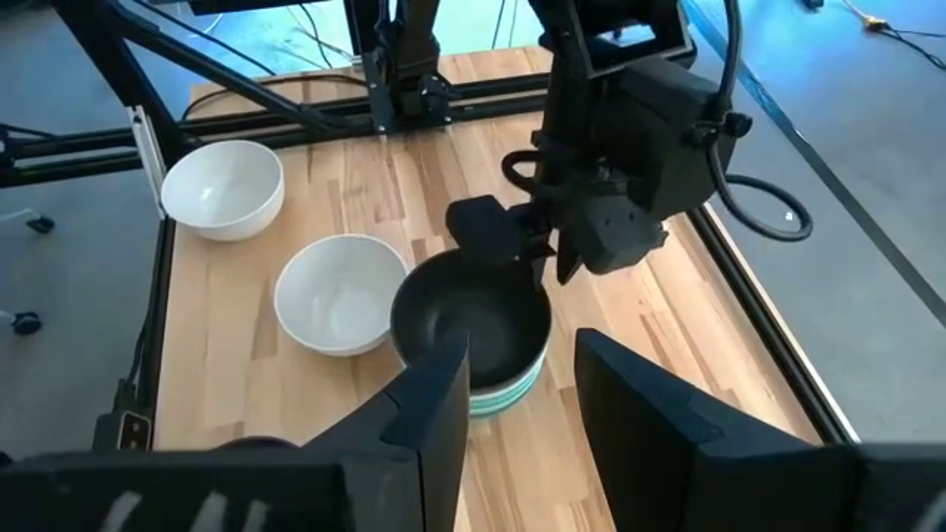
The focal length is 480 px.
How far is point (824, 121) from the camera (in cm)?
215.7
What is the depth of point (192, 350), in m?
0.58
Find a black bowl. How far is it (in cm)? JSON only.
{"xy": [475, 297], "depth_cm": 50.1}
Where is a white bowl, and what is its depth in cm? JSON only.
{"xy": [225, 186], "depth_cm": 67.6}
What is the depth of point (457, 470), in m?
0.09
